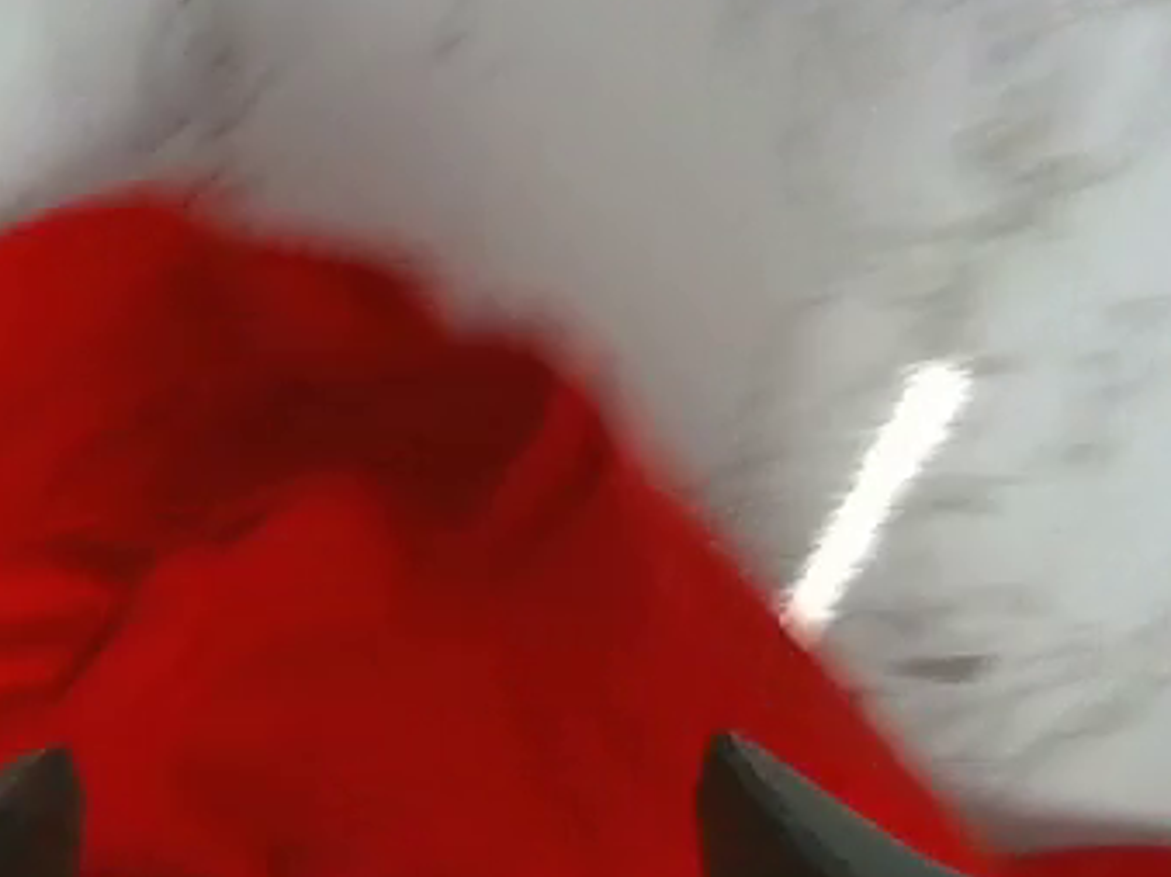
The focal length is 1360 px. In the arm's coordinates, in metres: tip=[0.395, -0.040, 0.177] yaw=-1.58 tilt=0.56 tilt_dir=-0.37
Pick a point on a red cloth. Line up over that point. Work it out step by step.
Red cloth: at (150, 490)
Spot straight below the gripper: (242, 456)
Gap right in the image: about -0.019 m
Gap up in the image: about -0.006 m
Image right, in the arm's axes = (cos(yaw), sin(yaw)) = (cos(-1.58), sin(-1.58)) = (-0.009, -1.000)
Image up, in the arm's axes = (-sin(yaw), cos(yaw)) = (1.000, -0.009)
Move = gap right * image right + gap up * image up = -0.019 * (-0.009, -1.000) + (-0.006) * (1.000, -0.009) = (-0.006, 0.019) m
Goal = tip + move = (0.395, -0.040) + (-0.006, 0.019) = (0.389, -0.021) m
Distance to move = sqrt((-0.006)^2 + 0.019^2) = 0.01992 m
Lined up before the move (within 0.02 m)? 0.01992 < 0.02, so yes
